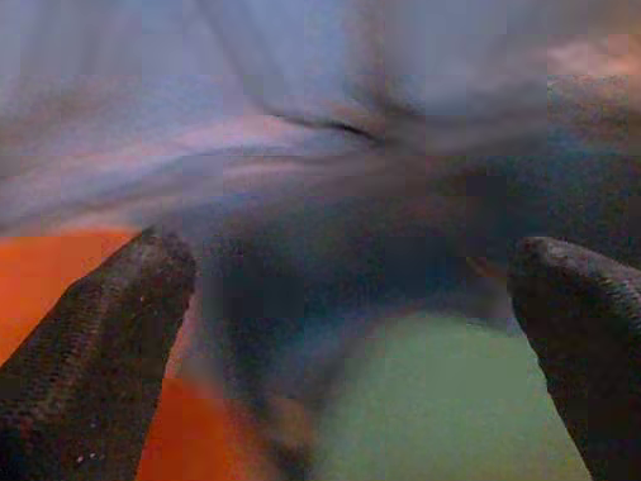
How far from the camera would you say the point at x=272, y=28 is?
Options: 0.134 m | 0.478 m | 0.253 m
0.478 m
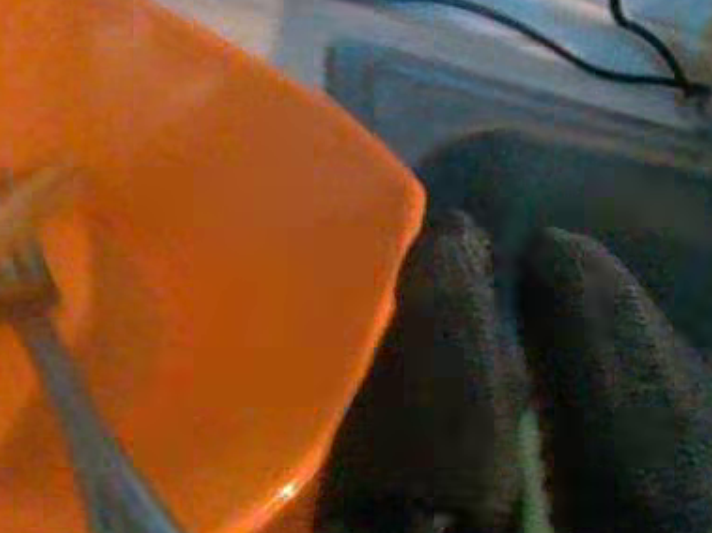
How far from the camera would you say the point at x=664, y=426 is?
Options: 0.059 m | 0.031 m | 0.209 m | 0.111 m
0.059 m
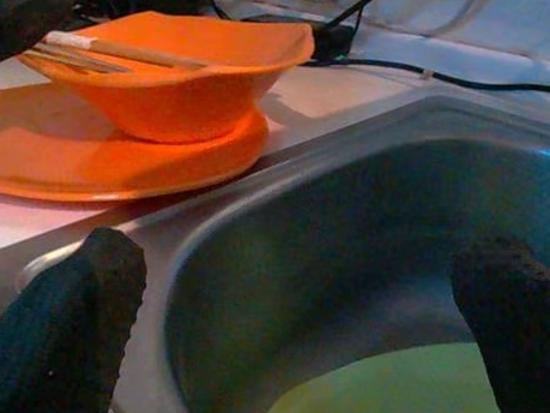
How far from the camera would you say the point at x=406, y=305 is?
Options: 0.197 m | 0.092 m | 0.422 m
0.422 m
